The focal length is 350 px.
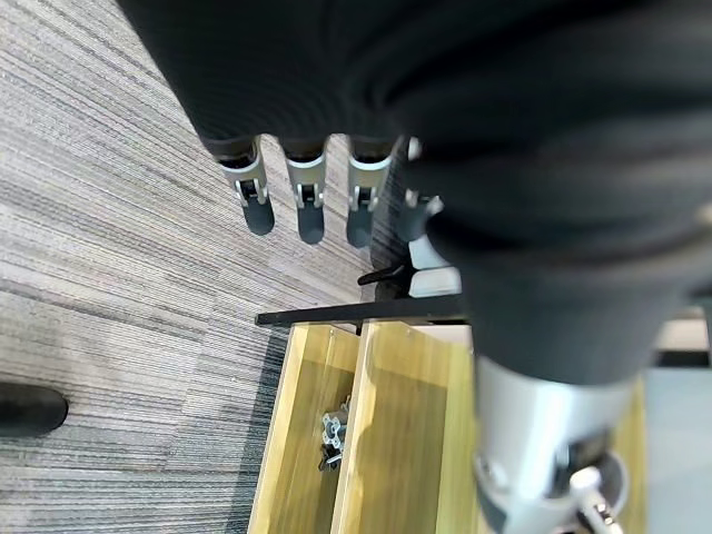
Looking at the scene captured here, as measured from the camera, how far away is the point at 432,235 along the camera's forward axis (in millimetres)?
76

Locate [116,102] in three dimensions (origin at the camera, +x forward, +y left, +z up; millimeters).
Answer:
(555, 396, 300)

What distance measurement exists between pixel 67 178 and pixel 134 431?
1.283 ft

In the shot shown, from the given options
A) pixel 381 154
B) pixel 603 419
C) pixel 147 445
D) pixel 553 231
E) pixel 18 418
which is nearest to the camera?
pixel 553 231

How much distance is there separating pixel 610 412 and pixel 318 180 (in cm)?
13.2

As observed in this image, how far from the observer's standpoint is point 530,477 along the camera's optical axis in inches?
3.23

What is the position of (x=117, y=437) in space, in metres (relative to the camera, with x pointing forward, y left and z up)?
(0.522, 0.369, -0.224)

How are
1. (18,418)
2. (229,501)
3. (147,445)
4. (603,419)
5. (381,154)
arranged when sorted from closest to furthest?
(603,419)
(381,154)
(18,418)
(147,445)
(229,501)

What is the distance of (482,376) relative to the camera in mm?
75

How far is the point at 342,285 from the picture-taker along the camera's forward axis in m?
0.865

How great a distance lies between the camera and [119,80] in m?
0.561

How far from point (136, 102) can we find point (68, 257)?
28.0 cm

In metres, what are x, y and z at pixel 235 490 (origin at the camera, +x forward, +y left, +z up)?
(0.639, 0.234, -0.370)

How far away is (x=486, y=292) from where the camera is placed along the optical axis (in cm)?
6.4

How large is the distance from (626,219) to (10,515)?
0.691 m

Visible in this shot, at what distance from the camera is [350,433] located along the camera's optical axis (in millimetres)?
469

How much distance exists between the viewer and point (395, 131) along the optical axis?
7.2 centimetres

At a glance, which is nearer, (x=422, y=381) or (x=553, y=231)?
(x=553, y=231)

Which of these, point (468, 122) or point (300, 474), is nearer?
point (468, 122)

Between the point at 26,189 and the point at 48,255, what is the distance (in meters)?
0.093

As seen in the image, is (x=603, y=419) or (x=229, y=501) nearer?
(x=603, y=419)

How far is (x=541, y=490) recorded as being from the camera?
8.3cm

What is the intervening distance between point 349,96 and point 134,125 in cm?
67.1
